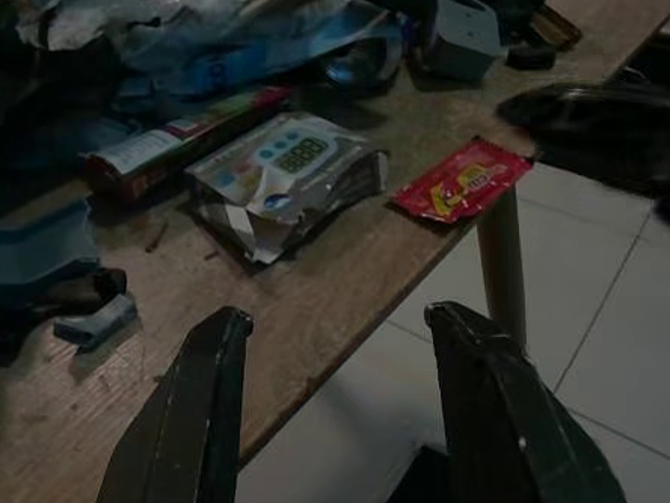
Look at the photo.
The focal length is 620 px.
Query: How far does the spot at <166, 46> lie from the point of view of this shot (cm)? No need to be exact.
Result: 38 cm.
Query: distance between the spot at <482, 435> and the spot at <402, 127> (cm)? No need to be exact.
Result: 34 cm.
Query: Camera-to-spot at <249, 230> range (cm)? No need to be exact.
Result: 30 cm.
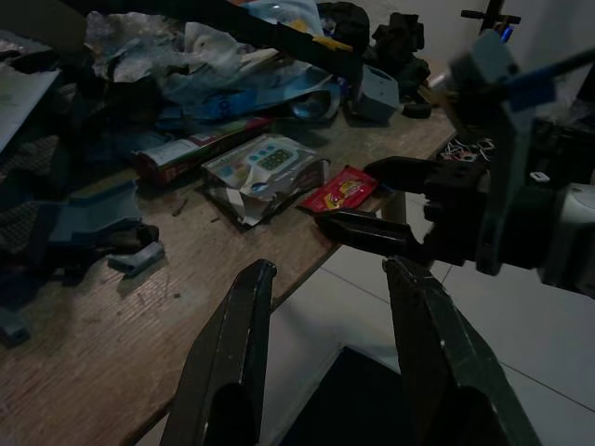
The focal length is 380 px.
Query: How far does the spot at <251, 201> lie from the point of view of this shot (cm)? No need to be exact.
Result: 29 cm.
Query: distance between the spot at <552, 255> and the spot at <308, 269> (cm)? No need to be exact.
Result: 15 cm.
Query: Camera-to-spot at <452, 163> range (cm)? No need to be exact.
Result: 28 cm.
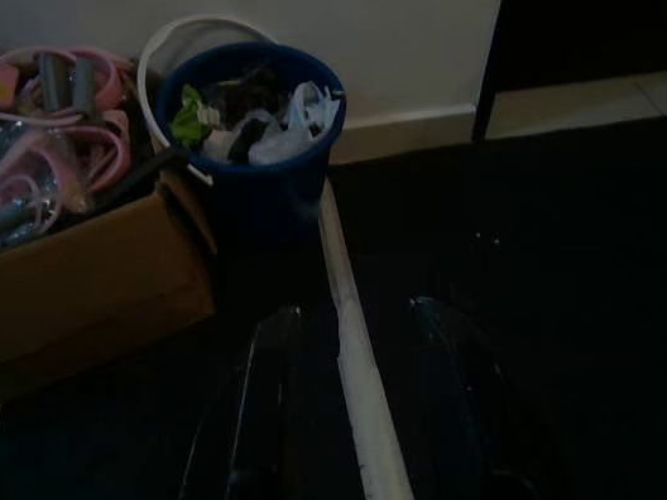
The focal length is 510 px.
Query: How far does the spot at <377, 335> lie from the point of view of this shot (cm)? No need to be exact.
Result: 91 cm.
Query: distance between the spot at <649, 325> and the spot at <473, 136> (cm)? No need to be exact.
Result: 52 cm.
Query: Camera-to-spot at <629, 297> range (cm)? No need to be exact.
Result: 94 cm.
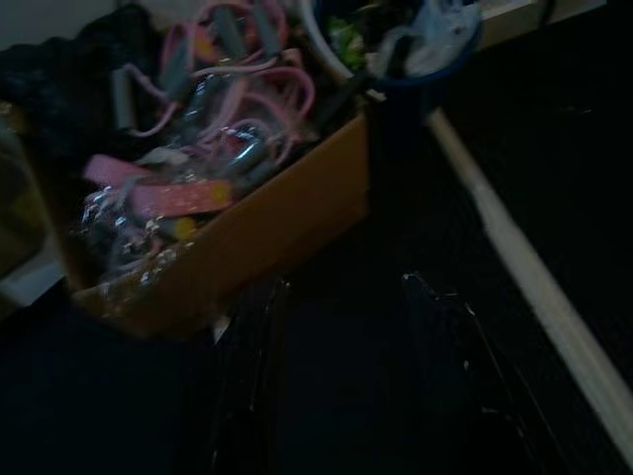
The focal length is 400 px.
Query: How far does the spot at <168, 87> lie from the point of view of this shot (cm)? No need to be exact.
Result: 63 cm.
Query: distance between the spot at <144, 277> and the spot at <105, 429> (cm)? No need to be exact.
Result: 43 cm.
Query: Camera-to-spot at <259, 239> range (cm)? No need to be exact.
Result: 68 cm.
